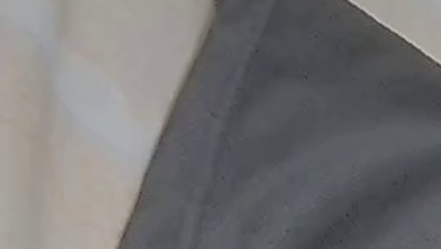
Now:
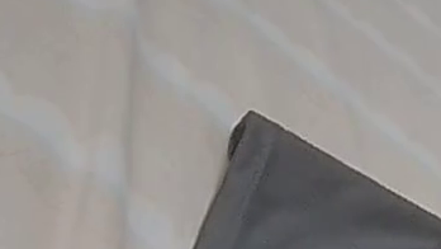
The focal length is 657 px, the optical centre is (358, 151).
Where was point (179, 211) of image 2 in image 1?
[138, 78]
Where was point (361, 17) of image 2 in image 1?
out of view
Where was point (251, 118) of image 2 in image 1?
out of view
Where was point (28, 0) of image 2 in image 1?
out of view
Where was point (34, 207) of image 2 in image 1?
out of view
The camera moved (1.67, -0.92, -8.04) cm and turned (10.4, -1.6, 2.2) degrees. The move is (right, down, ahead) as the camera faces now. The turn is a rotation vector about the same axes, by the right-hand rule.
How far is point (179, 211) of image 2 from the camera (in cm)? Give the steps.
In image 1: (138, 78)
Lens distortion: too large to triangulate
Depth ≈ 23.9 cm
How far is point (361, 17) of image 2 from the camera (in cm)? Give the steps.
In image 1: out of view, so can't triangulate
Depth ≈ 43.3 cm
